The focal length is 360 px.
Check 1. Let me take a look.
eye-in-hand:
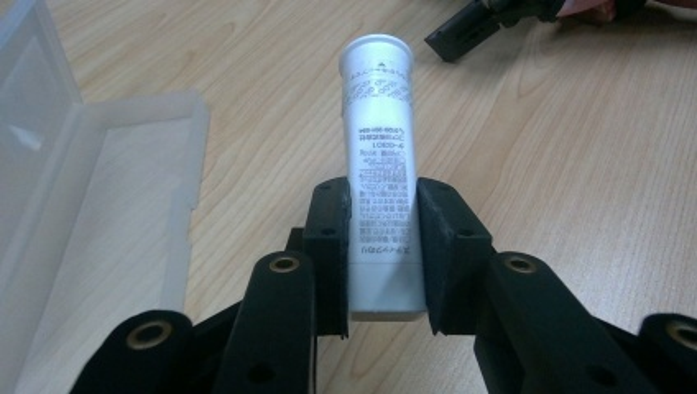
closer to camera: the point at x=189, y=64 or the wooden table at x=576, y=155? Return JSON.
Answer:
{"result": "wooden table at x=576, y=155"}
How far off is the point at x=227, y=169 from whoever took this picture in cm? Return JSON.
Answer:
{"result_cm": 20.5}
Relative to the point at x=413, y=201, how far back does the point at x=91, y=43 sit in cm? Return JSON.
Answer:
{"result_cm": 18.4}
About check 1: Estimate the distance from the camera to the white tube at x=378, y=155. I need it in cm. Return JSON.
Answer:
{"result_cm": 10.5}
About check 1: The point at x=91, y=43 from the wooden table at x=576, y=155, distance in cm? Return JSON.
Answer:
{"result_cm": 35.7}
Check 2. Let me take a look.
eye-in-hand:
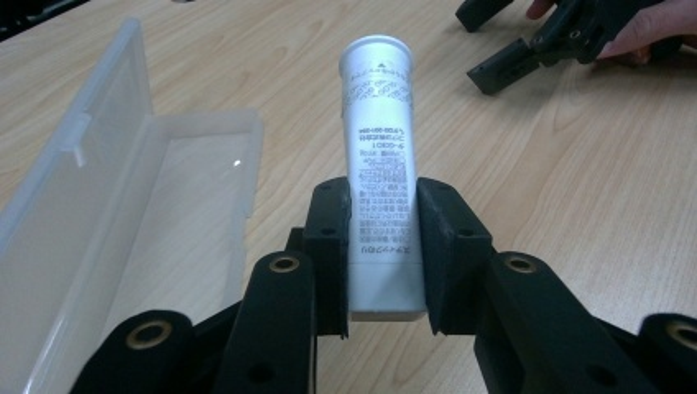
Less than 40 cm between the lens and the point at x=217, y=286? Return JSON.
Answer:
{"result": true}
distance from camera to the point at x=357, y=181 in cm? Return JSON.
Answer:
{"result_cm": 10.2}
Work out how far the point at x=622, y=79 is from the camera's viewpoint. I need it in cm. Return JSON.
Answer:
{"result_cm": 25.5}
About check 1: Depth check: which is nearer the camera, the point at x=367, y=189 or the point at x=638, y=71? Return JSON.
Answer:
{"result": "point at x=367, y=189"}
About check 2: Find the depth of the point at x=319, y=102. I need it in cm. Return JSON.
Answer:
{"result_cm": 26.3}
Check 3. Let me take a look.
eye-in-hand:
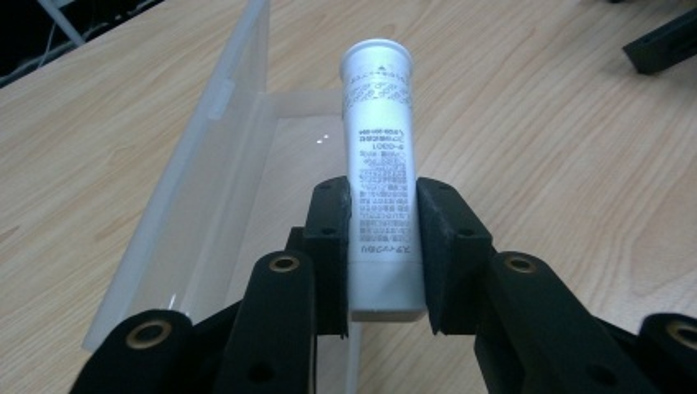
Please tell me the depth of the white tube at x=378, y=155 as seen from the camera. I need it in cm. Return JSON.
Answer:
{"result_cm": 10.6}
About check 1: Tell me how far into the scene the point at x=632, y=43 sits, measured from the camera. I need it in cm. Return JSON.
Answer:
{"result_cm": 23.6}
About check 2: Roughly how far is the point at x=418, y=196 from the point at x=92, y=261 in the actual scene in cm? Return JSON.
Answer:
{"result_cm": 17.0}
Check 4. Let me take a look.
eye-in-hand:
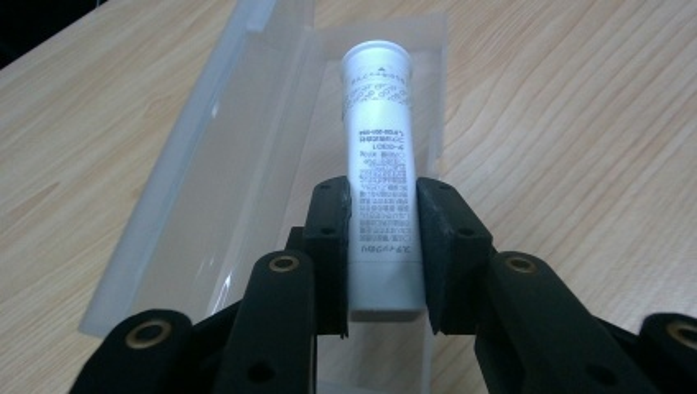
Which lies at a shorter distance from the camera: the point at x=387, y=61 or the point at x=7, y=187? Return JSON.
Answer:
{"result": "point at x=387, y=61"}
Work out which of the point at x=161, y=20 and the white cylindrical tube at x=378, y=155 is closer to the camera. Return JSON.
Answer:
{"result": "white cylindrical tube at x=378, y=155"}
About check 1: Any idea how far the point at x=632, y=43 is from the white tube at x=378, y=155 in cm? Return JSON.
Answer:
{"result_cm": 24.0}
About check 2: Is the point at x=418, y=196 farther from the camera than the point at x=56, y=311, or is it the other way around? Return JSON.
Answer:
{"result": "point at x=56, y=311"}
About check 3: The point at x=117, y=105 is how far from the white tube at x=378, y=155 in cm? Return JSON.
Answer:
{"result_cm": 27.0}
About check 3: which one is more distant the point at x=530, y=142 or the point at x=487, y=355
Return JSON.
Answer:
{"result": "point at x=530, y=142"}
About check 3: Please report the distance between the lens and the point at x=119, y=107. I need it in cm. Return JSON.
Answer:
{"result_cm": 28.2}
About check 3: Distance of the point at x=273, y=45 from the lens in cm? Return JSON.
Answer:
{"result_cm": 29.7}
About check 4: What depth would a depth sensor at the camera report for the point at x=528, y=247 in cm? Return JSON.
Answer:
{"result_cm": 12.9}
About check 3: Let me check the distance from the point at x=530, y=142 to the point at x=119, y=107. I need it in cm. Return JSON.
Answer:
{"result_cm": 29.9}
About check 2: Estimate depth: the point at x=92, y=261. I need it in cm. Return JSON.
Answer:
{"result_cm": 17.8}
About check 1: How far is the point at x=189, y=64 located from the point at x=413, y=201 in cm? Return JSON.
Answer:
{"result_cm": 23.0}
